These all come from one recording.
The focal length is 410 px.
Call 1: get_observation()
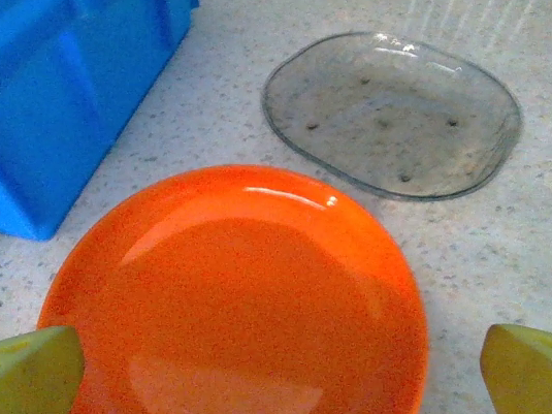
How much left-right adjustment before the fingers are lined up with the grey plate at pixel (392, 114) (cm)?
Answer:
7.5 right
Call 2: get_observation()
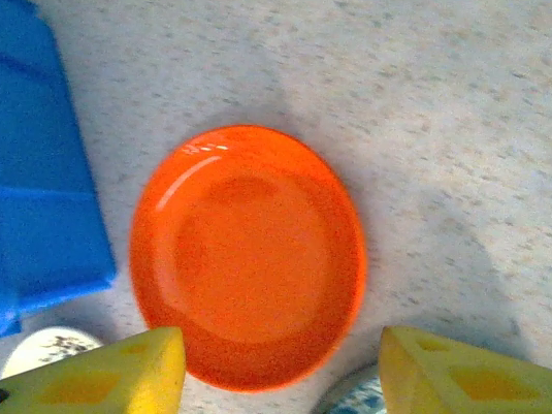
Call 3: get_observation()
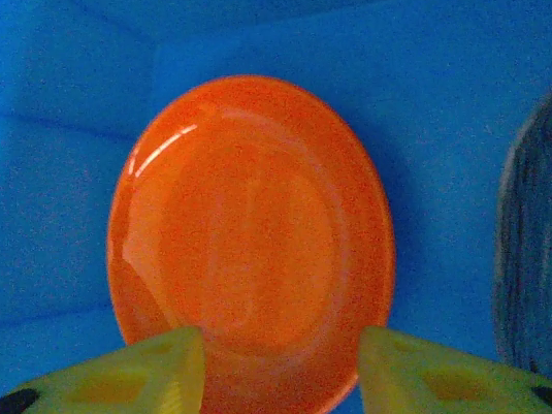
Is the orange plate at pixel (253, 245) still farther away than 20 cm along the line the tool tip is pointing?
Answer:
no
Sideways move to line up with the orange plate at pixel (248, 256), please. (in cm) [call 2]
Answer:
1.8 left
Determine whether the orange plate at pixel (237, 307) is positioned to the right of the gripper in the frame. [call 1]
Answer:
no
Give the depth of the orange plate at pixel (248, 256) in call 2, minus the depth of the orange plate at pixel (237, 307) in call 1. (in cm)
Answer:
6.7
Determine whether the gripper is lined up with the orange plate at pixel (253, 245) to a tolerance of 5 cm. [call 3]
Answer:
yes
